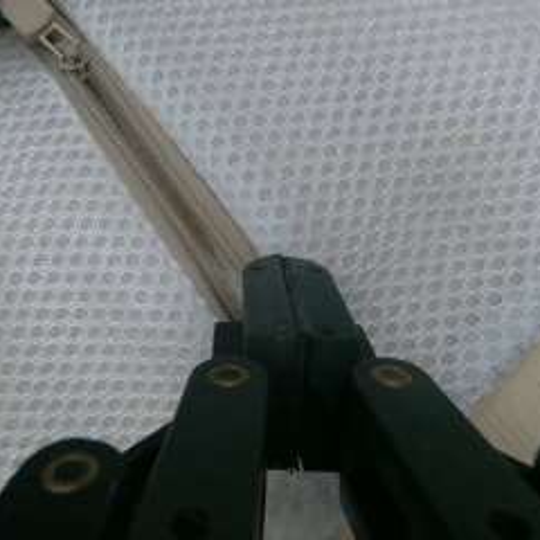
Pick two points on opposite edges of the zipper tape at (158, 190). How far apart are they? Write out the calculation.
True size ≈ 1.5 cm
Edge pixels: (113, 162), (160, 128)
Size in pixels = √((160 − 113)² + (162 − 128)²) = 58 px
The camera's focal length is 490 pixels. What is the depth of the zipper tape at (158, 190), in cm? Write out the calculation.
Depth = focal length × true size / size in pixels = 490 × 1.5 / 58 = 12.7 cm
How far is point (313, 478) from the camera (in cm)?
8.9
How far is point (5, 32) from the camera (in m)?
0.131
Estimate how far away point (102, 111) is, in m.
0.124
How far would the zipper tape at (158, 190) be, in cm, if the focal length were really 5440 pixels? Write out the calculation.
Depth = focal length × true size / size in pixels = 5440 × 1.5 / 58 = 140.7 cm
